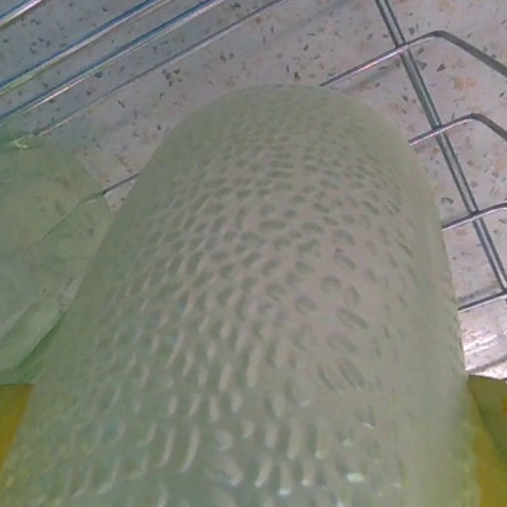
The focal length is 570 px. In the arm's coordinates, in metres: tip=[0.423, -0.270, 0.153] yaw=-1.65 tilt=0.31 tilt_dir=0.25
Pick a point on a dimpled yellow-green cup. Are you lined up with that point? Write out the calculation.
Dimpled yellow-green cup: at (254, 298)
Spot straight below the gripper: (269, 234)
Gap right in the image ≈ 0.004 m
Gap up in the image ≈ 0.026 m (measured parallel to the ground, though from here the point appears below the landing spot)
Image right, in the arm's axes = (cos(yaw), sin(yaw)) = (cos(-1.65), sin(-1.65)) = (-0.079, -0.997)
Image up, in the arm's axes = (-sin(yaw), cos(yaw)) = (0.997, -0.079)
Move = gap right × image right + gap up × image up = 0.004 × (-0.079, -0.997) + 0.026 × (0.997, -0.079) = (0.026, -0.006) m
Goal = tip + move = (0.423, -0.270) + (0.026, -0.006) = (0.449, -0.276) m
Distance to move = √(0.026² + (-0.006)²) = 0.027 m
Lined up (within 0.02 m)? 0.027 ≥ 0.02, so no
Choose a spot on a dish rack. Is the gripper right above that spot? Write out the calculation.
Dish rack: at (443, 172)
Spot straight below the gripper: (269, 234)
Gap right in the image ≈ 0.064 m
Gap up in the image ≈ 0.026 m
Image right, in the arm's axes = (cos(yaw), sin(yaw)) = (cos(-1.65), sin(-1.65)) = (-0.079, -0.997)
Image up, in the arm's axes = (-sin(yaw), cos(yaw)) = (0.997, -0.079)
Move = gap right × image right + gap up × image up = 0.064 × (-0.079, -0.997) + 0.026 × (0.997, -0.079) = (0.021, -0.066) m
Goal = tip + move = (0.423, -0.270) + (0.021, -0.066) = (0.444, -0.336) m
Distance to move = √(0.021² + (-0.066)²) = 0.069 m
Lined up (within 0.02 m)? 0.069 ≥ 0.02, so no
